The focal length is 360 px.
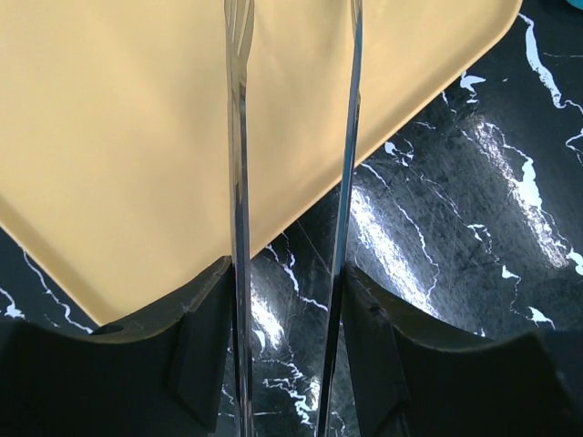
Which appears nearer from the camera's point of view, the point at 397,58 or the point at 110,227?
the point at 397,58

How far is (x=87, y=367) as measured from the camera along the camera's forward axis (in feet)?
0.150

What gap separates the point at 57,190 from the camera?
8.42 inches

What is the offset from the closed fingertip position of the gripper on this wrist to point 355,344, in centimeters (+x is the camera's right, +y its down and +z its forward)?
(2.2, 2.0, -3.5)

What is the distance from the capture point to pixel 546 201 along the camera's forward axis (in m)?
0.206

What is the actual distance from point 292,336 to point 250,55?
0.170m

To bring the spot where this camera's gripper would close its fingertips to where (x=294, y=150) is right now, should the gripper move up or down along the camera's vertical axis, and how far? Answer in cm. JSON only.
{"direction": "up", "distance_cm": 6.0}

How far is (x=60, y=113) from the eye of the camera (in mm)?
207

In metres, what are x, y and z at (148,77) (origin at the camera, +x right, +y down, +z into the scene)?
(-0.083, -0.083, 0.202)

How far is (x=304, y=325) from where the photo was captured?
0.733 ft

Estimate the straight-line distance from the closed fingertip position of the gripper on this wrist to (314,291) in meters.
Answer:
0.076

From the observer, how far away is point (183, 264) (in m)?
0.218

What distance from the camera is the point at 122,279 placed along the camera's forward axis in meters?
0.220

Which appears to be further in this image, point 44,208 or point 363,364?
point 44,208

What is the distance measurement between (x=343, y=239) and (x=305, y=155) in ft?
0.180

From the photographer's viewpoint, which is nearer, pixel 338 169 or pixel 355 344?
pixel 355 344

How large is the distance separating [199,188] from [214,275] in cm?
10.4

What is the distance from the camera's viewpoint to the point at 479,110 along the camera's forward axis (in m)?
0.201

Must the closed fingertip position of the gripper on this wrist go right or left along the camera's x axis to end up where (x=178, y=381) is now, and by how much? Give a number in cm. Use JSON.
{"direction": "left", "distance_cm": 2.2}

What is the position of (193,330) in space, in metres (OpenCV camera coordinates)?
(-0.023, 0.025, 0.083)

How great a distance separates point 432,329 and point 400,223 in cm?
14.0

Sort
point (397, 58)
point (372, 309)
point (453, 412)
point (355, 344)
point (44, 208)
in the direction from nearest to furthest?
point (453, 412)
point (372, 309)
point (355, 344)
point (397, 58)
point (44, 208)

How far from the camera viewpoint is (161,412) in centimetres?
6.7

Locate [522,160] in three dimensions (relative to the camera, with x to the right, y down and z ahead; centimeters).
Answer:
(13.3, -3.5, 20.4)

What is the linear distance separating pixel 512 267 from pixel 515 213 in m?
0.033

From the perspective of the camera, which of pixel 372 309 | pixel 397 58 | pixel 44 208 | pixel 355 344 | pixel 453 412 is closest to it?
pixel 453 412

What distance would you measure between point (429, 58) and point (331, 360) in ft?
0.612
